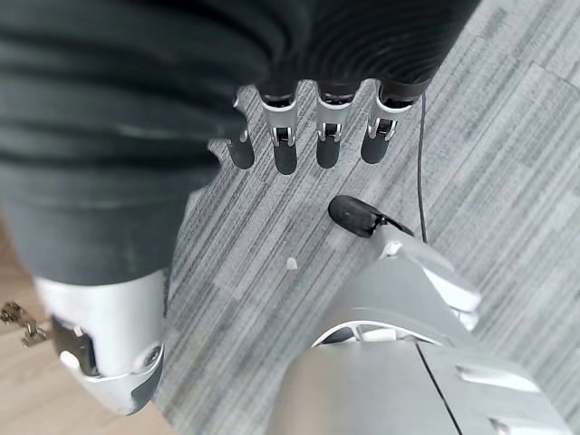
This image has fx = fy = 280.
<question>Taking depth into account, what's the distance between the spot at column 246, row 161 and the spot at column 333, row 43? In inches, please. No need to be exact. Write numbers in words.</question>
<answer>Five inches.</answer>
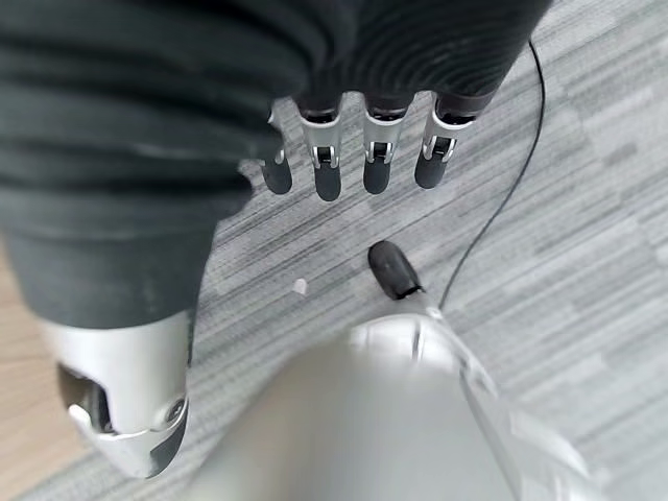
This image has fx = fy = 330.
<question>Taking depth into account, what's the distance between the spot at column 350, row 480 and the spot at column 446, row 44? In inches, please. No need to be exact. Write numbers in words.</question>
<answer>Eight inches.</answer>
